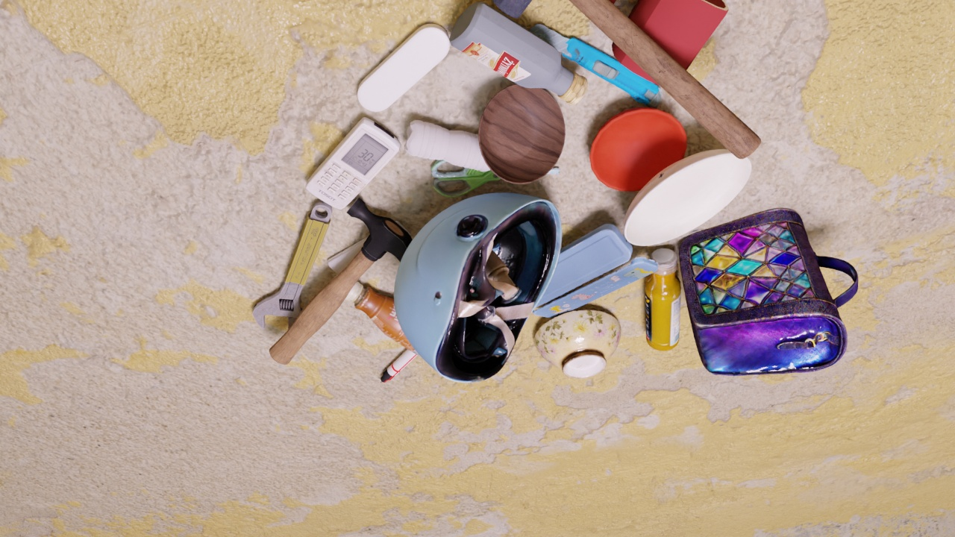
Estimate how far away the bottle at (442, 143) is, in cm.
86.3
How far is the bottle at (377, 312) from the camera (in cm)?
105.6
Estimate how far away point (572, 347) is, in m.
1.081
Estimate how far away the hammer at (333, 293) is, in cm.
100.0
